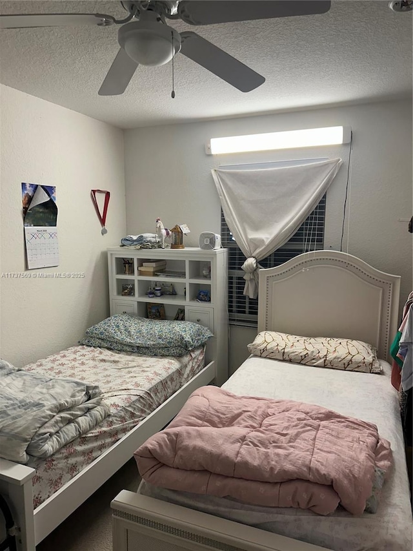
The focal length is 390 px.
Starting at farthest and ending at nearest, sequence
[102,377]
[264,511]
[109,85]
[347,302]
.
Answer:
[347,302]
[102,377]
[109,85]
[264,511]

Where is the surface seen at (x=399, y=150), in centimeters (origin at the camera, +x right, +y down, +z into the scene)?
(148, -95, 296)

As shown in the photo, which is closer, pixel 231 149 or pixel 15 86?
pixel 15 86

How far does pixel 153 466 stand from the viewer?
1578 mm

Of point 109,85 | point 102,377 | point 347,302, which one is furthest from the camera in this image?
point 347,302

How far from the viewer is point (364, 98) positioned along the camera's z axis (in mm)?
2887

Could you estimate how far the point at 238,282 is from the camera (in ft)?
11.8

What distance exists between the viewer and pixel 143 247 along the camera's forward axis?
3.51 meters

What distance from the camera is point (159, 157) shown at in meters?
3.71

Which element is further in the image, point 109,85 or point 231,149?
point 231,149

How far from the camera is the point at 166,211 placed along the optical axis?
3.75 m

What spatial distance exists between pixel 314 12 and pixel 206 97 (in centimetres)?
169

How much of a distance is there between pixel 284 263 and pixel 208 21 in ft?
7.17

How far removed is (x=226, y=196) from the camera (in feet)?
11.4

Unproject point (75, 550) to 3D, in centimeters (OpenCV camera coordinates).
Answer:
(-66, 139, 196)

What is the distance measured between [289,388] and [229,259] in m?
1.50

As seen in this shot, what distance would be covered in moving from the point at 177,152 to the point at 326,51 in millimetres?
1814

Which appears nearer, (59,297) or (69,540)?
(69,540)

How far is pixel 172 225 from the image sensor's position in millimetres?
3746

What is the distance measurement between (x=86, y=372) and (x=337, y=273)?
2034 millimetres

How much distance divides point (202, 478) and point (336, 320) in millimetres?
1976

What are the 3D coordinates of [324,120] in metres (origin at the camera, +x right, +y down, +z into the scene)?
(0.96, -1.26, 3.14)

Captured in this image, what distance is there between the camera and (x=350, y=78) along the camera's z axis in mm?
2475
